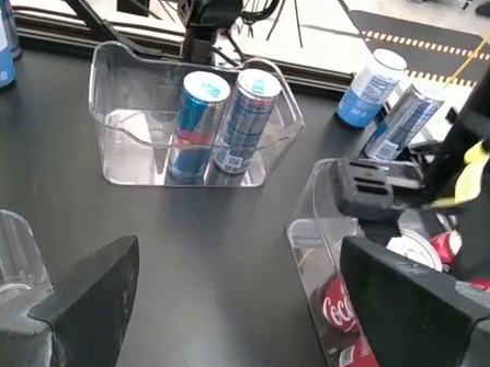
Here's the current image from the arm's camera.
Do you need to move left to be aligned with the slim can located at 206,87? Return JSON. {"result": true}
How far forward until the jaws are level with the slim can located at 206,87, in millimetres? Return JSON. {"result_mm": 311}
